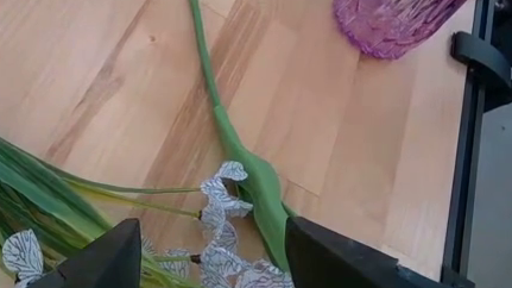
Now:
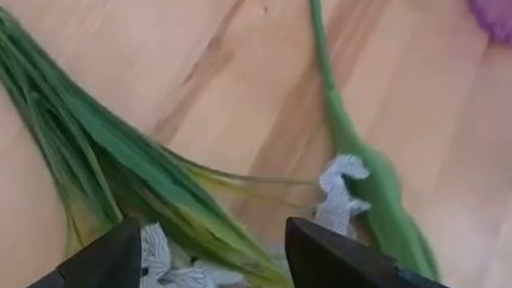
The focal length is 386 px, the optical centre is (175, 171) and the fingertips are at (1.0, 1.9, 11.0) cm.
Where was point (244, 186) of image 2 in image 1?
[133, 197]
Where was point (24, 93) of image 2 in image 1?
out of view
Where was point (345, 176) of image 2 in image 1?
[224, 180]
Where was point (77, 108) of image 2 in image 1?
out of view
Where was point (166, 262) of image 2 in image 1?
[38, 266]
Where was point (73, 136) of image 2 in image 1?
out of view
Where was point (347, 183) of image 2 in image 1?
[227, 187]
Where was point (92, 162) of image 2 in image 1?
out of view
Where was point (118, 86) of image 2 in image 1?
[12, 115]
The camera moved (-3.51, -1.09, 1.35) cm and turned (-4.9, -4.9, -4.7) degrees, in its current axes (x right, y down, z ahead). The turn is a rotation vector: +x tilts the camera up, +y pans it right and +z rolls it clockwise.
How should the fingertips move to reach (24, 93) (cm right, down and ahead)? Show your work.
Same point in image 1: out of view, so can't triangulate
Depth ≈ 15.5 cm
Right of the camera = (x - centre x) * depth / focal length = (24 - 175) * 15.5 / 386 = -6.1 cm
Down from the camera = (y - centre y) * depth / focal length = (93 - 171) * 15.5 / 386 = -3.1 cm
Offset = (right, down, depth) - fingertips = (-6.1, -3.1, 15.5) - (1.0, 1.9, 11.0) = (-7.1, -5.0, 4.5) cm
Between the fingers? no
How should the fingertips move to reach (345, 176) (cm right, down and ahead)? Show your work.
Same point in image 1: (224, 180)
Lens distortion: small
Corrected for the turn = (224, 180) rotated by (4.9, 4.9, 4.7) degrees = (259, 152)
Shift in x = 259 - 345 = -86 px
Pixels from centre = 259 - 175 = 84 px
Depth = (focal length * move right - pixels from centre * move ahead) / shift = (386 * (-3.51) - 84 * 1.35) / (-86) = (-1354.86 - 113.4) / (-86) = -1468.26 / (-86) = 17.1 cm
Right of the camera = (x - centre x) * depth / focal length = (345 - 175) * 17.1 / 386 = 7.5 cm
Down from the camera = (y - centre y) * depth / focal length = (176 - 171) * 17.1 / 386 = 0.2 cm
Offset = (right, down, depth) - fingertips = (7.5, 0.2, 17.1) - (1.0, 1.9, 11.0) = (6.5, -1.7, 6.1) cm
Between the fingers? no
